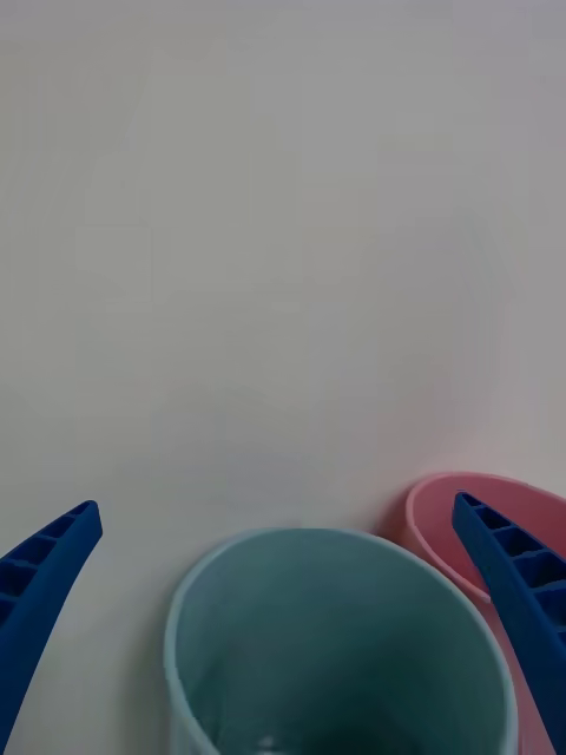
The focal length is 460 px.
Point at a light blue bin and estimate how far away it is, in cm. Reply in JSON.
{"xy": [274, 641], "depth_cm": 29.3}
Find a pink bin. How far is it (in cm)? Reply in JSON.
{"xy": [445, 546], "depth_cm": 38.2}
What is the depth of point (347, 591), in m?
0.29
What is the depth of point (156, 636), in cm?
27.1
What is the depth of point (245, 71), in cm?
19.8
